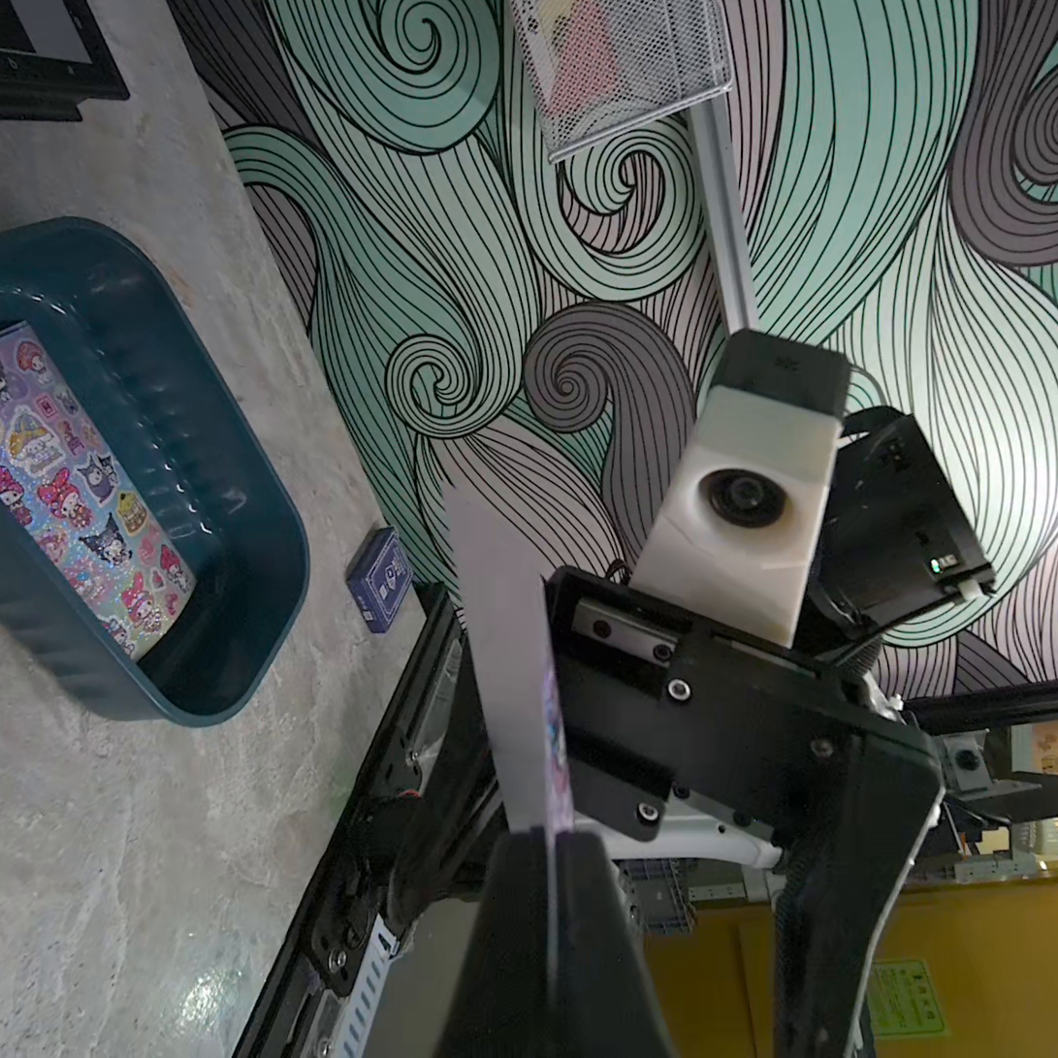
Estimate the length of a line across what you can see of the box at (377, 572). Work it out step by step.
Actual size: about 7.2 cm
Endpoints: (363, 544), (397, 612)
Size in pixels = sqrt((397 - 363)^2 + (612 - 544)^2) = 76 px
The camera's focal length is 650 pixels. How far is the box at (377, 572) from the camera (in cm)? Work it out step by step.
Distance = focal length * actual size / size in pixels = 650 * 7.2 / 76 = 61.6 cm
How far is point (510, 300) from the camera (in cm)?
67.7
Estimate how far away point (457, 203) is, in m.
0.64
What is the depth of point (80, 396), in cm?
38.3
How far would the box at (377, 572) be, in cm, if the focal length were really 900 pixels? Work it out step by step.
Distance = focal length * actual size / size in pixels = 900 * 7.2 / 76 = 85.3 cm
